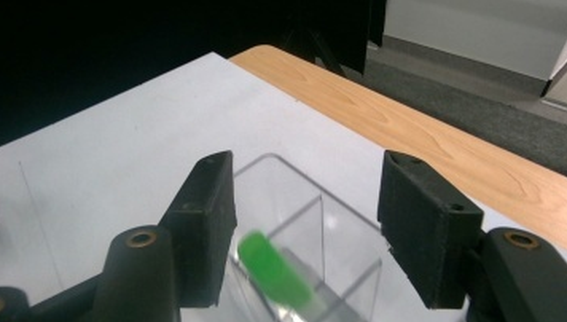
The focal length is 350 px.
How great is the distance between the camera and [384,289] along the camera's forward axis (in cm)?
24.7

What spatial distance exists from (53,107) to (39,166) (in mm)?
536

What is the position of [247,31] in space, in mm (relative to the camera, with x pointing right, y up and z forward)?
(-123, 444, 1176)

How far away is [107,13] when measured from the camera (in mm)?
814

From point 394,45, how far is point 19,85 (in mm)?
1653

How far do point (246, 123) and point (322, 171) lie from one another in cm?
11.8

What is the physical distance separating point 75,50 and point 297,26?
84.1 cm

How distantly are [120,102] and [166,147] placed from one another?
13.4cm

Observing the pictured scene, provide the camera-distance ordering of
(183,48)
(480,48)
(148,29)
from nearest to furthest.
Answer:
(148,29), (183,48), (480,48)

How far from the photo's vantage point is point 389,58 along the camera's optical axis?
178.3cm

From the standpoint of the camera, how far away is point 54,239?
0.990 ft

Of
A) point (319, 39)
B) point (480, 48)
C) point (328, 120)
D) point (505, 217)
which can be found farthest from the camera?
point (480, 48)

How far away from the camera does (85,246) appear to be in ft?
0.965

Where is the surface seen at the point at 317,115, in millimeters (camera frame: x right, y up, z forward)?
(39, 52, 401)

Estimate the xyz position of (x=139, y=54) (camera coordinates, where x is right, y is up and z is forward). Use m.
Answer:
(-0.387, 0.285, 0.917)

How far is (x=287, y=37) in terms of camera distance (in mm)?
1348

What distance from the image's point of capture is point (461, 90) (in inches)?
60.27

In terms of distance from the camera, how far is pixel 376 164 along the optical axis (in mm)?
339

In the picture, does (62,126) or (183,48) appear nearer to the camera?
(62,126)

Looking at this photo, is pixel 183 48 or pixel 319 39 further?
pixel 319 39

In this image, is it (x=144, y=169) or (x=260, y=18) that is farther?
(x=260, y=18)

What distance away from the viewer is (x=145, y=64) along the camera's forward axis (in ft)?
3.090

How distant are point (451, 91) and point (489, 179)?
4.428 feet
